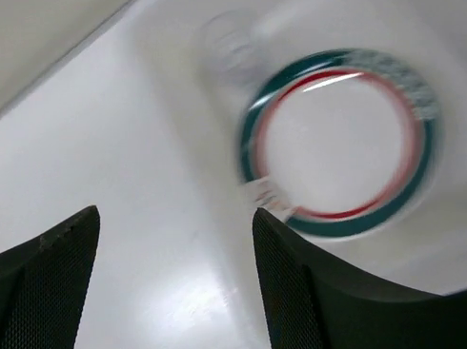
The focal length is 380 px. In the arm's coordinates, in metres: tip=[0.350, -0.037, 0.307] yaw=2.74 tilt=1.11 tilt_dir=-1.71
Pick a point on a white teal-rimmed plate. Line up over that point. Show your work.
White teal-rimmed plate: pixel (340, 130)
Where the gripper would land: (308, 225)
Gap right in the picture ≈ 0.039 m
Gap up in the picture ≈ 0.101 m
Picture right, in the arm's axes = (cos(yaw), sin(yaw)) = (cos(2.74), sin(2.74)) = (-0.920, 0.391)
Picture up, in the arm's axes = (-sin(yaw), cos(yaw)) = (-0.391, -0.920)
Move = gap right · picture right + gap up · picture up = 0.039 · (-0.920, 0.391) + 0.101 · (-0.391, -0.920) = (-0.075, -0.078) m
New position = tip + move = (0.350, -0.037) + (-0.075, -0.078) = (0.275, -0.115) m
Length of the move = √((-0.075)² + (-0.078)²) = 0.108 m
Lined up already (within 0.02 m)? 0.108 ≥ 0.02, so no
